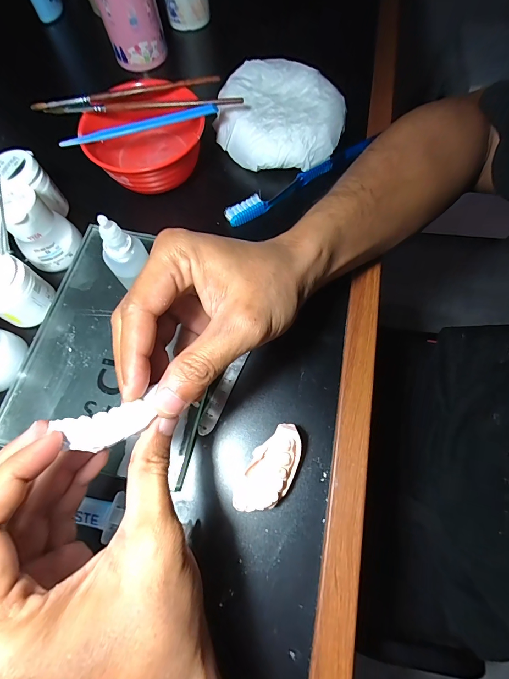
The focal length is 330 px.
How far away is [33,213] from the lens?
25.9cm

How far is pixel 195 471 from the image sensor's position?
0.244 meters

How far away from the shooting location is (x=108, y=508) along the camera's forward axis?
226 mm

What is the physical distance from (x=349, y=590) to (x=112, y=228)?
28.2 centimetres

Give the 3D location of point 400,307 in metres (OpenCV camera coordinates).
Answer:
(0.503, -0.110, 1.148)

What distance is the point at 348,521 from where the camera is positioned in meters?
0.224

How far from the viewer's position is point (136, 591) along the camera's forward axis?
13.7 cm

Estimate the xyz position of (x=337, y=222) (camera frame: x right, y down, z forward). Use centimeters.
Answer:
(5.5, -7.7, 22.0)

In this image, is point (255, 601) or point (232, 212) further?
point (232, 212)

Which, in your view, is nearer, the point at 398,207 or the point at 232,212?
the point at 398,207

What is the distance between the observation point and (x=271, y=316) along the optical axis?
0.594ft

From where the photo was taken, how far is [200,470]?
24.5 centimetres

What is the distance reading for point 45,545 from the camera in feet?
0.542

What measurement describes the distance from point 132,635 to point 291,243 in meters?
0.206

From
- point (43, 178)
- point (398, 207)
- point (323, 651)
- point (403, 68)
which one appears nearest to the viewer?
point (323, 651)

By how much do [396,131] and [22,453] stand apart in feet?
1.024

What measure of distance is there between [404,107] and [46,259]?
1291 mm

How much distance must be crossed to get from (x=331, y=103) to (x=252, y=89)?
0.255 feet

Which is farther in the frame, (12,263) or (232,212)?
(232,212)

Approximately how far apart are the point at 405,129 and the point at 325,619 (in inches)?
13.38

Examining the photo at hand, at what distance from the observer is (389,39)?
82.7 cm

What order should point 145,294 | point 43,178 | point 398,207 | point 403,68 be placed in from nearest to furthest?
1. point 145,294
2. point 398,207
3. point 43,178
4. point 403,68

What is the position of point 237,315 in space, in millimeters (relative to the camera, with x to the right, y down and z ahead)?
(-9, -13, 171)
